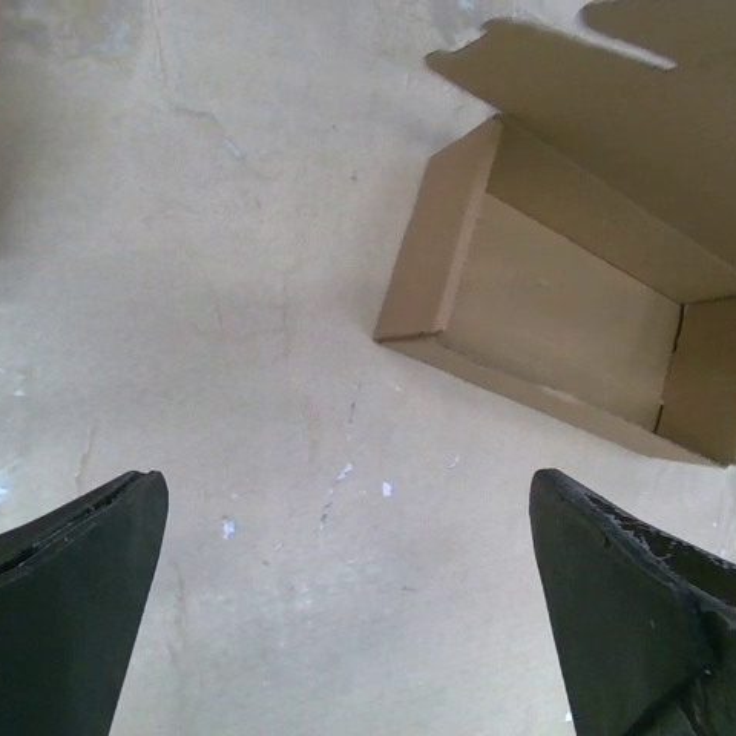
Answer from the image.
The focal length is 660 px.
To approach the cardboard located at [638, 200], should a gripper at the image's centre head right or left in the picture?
right
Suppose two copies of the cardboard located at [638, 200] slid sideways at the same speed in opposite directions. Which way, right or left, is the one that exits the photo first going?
right
